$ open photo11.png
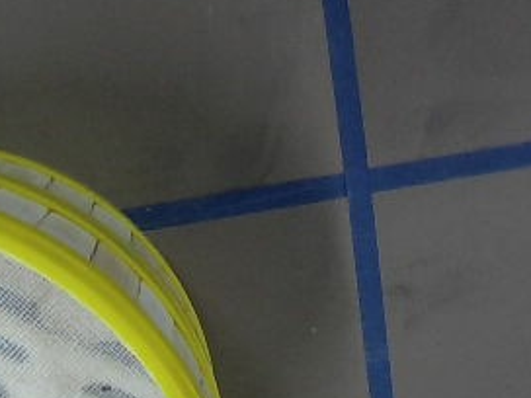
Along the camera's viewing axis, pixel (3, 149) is 35 cm out.
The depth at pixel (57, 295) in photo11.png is 27 cm.
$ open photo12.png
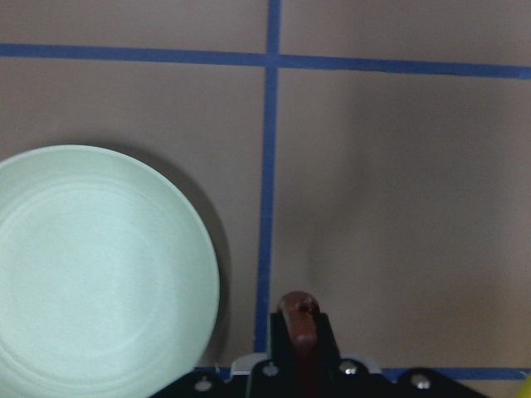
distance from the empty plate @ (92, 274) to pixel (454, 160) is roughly 29 cm
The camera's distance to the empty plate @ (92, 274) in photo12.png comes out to 28 cm.
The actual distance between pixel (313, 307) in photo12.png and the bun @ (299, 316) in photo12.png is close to 1 cm.
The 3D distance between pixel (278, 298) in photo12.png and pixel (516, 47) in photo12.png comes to 27 cm.
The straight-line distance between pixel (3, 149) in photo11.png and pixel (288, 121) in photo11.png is 11 cm.
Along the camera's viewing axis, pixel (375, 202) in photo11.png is 37 cm out.
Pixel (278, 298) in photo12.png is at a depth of 29 cm.
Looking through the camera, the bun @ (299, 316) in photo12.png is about 15 cm away.
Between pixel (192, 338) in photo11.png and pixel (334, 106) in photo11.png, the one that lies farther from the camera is pixel (334, 106) in photo11.png.
